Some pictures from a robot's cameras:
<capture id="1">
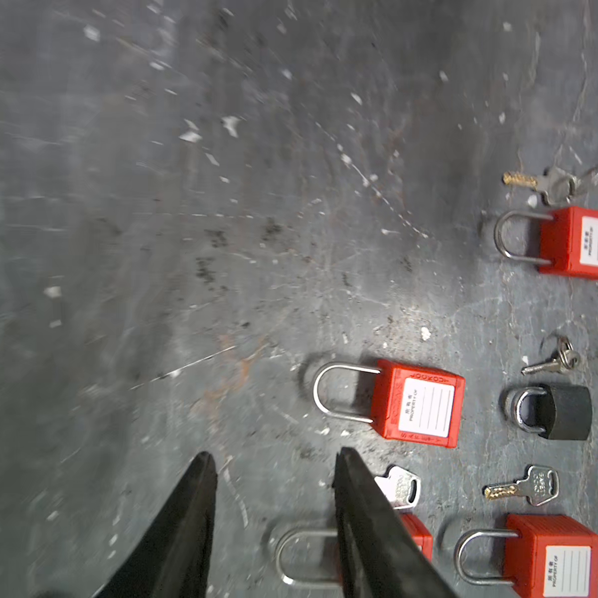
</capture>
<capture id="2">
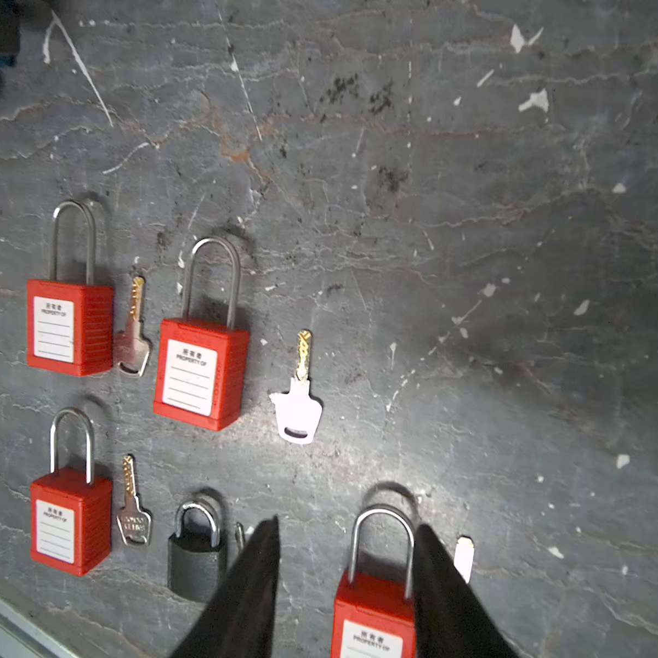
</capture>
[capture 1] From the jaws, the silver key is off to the right as seen in the photo.
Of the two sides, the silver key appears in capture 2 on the left.
